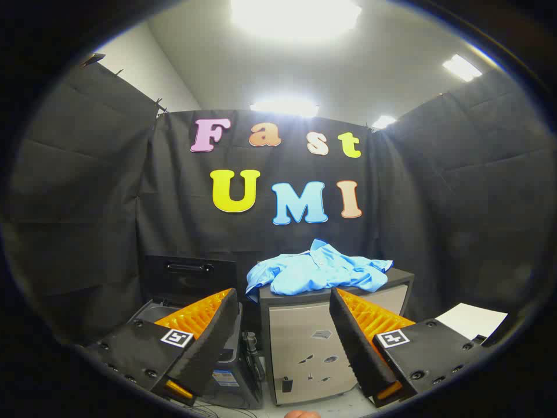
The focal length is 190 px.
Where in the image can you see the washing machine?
(228, 377)

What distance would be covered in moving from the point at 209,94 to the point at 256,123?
4.985ft

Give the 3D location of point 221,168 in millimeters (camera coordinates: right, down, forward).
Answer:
(-359, -294, 1143)

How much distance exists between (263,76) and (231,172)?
162.2 cm

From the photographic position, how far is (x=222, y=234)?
42.34 inches

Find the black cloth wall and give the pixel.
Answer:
(86,191)

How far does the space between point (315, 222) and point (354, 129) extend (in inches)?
36.44

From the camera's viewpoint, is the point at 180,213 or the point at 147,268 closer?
the point at 147,268

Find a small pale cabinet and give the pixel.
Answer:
(307, 348)

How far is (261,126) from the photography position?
4.001ft

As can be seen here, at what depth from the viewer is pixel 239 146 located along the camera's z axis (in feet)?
3.875

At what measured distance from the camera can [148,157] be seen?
98.7cm

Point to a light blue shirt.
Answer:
(318, 271)

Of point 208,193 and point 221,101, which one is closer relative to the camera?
point 208,193

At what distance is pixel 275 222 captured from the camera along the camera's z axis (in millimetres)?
1123

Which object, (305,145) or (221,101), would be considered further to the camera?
(221,101)

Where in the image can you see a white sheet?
(472, 319)

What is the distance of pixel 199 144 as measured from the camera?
1.120 m

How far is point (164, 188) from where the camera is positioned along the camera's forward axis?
1.008m

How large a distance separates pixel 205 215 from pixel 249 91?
76.52 inches

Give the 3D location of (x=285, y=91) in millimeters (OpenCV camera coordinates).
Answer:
(58, -1657, 1910)

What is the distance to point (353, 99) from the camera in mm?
1854
